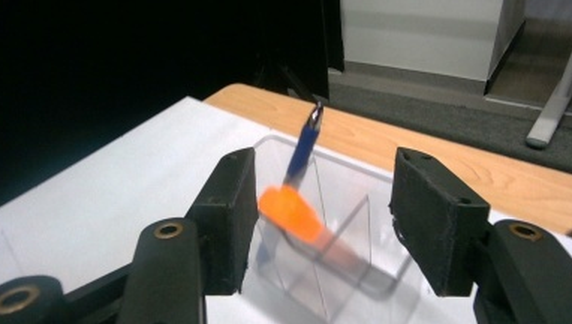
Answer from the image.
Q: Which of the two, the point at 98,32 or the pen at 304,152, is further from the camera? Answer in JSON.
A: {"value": "point at 98,32"}
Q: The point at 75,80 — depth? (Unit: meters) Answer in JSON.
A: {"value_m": 0.826}
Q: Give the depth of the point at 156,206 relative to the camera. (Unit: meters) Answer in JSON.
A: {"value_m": 0.362}
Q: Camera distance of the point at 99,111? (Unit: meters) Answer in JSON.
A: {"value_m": 0.896}
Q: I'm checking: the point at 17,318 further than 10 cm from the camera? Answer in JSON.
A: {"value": false}
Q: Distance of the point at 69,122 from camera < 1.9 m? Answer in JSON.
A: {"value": true}
